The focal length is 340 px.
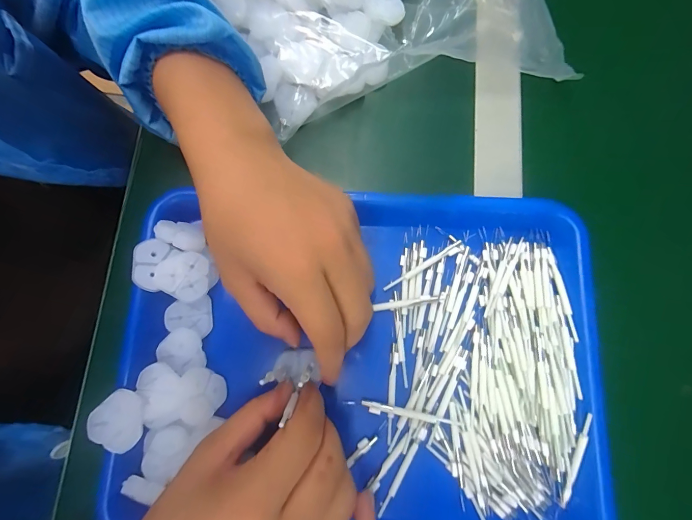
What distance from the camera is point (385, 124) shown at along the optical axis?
0.316 meters

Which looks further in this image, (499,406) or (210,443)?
(499,406)

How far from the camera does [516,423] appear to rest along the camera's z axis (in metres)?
0.231

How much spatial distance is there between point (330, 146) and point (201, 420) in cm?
25.0

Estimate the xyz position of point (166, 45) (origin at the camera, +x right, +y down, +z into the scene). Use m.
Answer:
(-0.112, -0.134, 0.207)

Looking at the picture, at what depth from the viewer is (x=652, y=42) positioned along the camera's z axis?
726 millimetres

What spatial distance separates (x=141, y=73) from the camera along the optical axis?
0.220m

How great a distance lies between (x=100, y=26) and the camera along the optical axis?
7.96 inches

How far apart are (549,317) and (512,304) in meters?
0.025

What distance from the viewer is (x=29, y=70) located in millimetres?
211

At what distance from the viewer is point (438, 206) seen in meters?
0.259

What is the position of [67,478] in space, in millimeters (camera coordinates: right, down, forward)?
(-214, 168, 259)

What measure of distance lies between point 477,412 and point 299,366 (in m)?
0.133

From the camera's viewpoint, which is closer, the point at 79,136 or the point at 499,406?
the point at 499,406

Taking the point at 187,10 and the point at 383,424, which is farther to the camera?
the point at 383,424

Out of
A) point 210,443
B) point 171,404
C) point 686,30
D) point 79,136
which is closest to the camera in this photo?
point 210,443

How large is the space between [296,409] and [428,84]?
0.274 m

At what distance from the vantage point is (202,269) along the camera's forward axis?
25.5cm

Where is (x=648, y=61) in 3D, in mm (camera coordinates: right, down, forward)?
(677, -444, 755)

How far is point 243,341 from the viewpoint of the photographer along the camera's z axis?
288mm

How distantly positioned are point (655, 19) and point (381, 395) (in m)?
0.960

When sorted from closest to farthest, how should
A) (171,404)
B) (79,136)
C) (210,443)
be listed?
(210,443) < (171,404) < (79,136)

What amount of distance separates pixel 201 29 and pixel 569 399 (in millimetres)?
337
